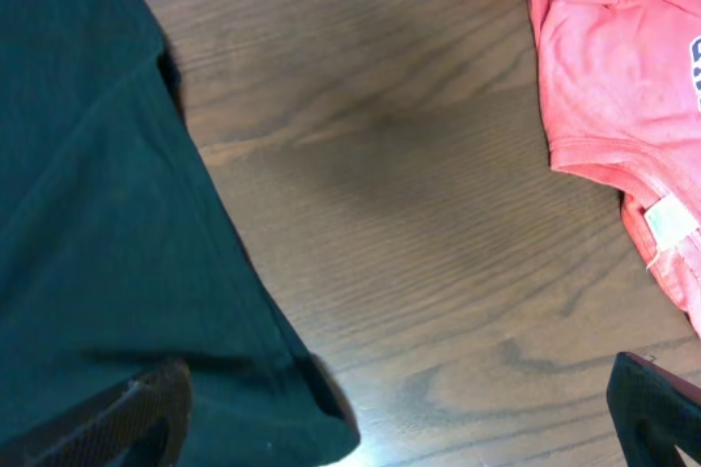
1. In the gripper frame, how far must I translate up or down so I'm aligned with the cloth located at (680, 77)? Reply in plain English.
Roughly 4.5 centimetres up.
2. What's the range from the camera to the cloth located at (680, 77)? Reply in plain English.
It's about 33.4 centimetres away.
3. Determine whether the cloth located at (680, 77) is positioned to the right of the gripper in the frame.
Yes
